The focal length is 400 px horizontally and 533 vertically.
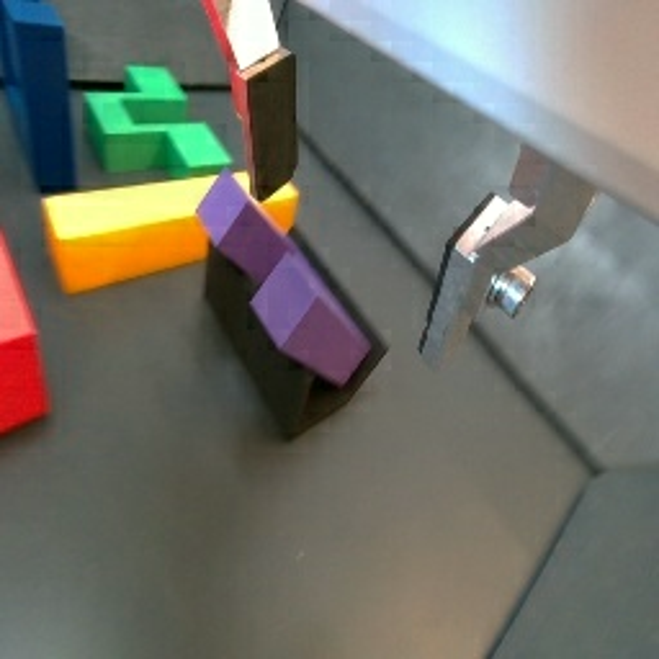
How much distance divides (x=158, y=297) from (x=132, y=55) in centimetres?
29.1

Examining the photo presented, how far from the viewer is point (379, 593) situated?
0.233m

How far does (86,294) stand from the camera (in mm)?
288

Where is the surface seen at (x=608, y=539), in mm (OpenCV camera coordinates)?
(197, 107, 274)

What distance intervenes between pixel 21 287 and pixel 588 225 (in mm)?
487

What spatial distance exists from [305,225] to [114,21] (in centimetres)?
28.3

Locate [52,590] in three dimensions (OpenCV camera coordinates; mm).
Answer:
(-125, 90, 186)

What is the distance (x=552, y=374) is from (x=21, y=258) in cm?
44.6

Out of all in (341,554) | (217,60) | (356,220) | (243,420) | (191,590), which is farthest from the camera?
(217,60)

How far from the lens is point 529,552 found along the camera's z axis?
28.2cm

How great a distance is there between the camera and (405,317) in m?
0.390

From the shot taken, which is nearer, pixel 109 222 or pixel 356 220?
pixel 109 222

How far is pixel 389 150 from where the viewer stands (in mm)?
486

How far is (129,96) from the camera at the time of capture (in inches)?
15.86

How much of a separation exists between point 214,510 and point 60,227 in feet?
0.568

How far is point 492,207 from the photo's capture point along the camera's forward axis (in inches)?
4.42

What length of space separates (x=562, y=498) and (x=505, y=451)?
0.166 ft

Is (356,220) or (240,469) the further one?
(356,220)

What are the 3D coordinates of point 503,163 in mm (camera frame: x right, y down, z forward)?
(198, -138, 436)

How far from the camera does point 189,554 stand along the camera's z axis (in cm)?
21.3

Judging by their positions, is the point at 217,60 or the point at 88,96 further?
the point at 217,60

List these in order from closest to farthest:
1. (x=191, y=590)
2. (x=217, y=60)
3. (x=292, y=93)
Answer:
(x=292, y=93) → (x=191, y=590) → (x=217, y=60)

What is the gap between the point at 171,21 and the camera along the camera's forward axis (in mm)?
494
